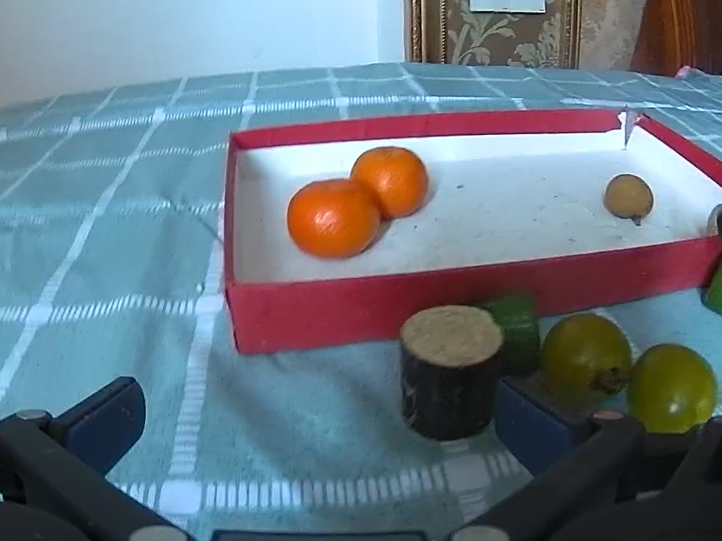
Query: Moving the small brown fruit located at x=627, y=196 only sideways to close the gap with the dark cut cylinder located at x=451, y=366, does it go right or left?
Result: left
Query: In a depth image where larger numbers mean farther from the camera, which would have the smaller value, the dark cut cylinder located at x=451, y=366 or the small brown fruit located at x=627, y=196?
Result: the dark cut cylinder
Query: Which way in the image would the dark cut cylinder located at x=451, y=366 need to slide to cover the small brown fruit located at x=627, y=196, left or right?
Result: right
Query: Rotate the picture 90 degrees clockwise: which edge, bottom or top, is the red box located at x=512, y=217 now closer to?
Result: bottom
